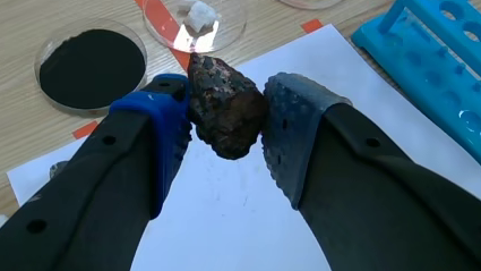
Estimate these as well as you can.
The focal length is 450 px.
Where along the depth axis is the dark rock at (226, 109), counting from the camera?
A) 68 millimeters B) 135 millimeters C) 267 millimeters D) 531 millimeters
B
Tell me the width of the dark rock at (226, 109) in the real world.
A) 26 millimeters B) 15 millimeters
A
